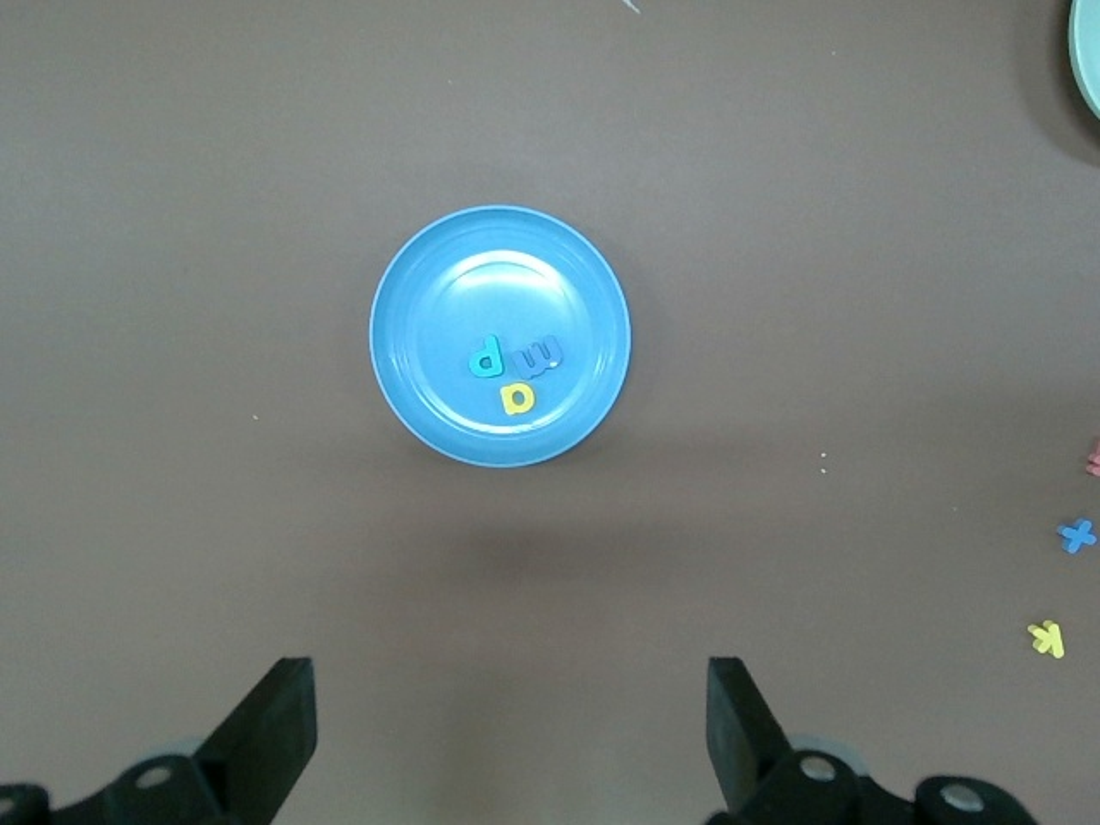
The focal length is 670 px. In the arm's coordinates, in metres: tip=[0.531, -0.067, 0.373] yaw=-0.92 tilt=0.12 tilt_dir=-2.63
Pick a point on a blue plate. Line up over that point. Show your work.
Blue plate: at (499, 317)
Where the gripper would land: (550, 400)
Error right in the image: about -0.038 m
Error up in the image: about 0.067 m
Image right, in the arm's axes = (cos(yaw), sin(yaw)) = (cos(-0.92), sin(-0.92)) = (0.606, -0.796)
Image up, in the arm's axes = (-sin(yaw), cos(yaw)) = (0.796, 0.606)
Move = error right * image right + error up * image up = -0.038 * (0.606, -0.796) + 0.067 * (0.796, 0.606) = (0.030, 0.071) m
Goal = tip + move = (0.531, -0.067) + (0.030, 0.071) = (0.561, 0.004) m
Distance to move = sqrt(0.030^2 + 0.071^2) = 0.077 m
Already lined up (within 0.02 m)? 0.077 >= 0.02, so no
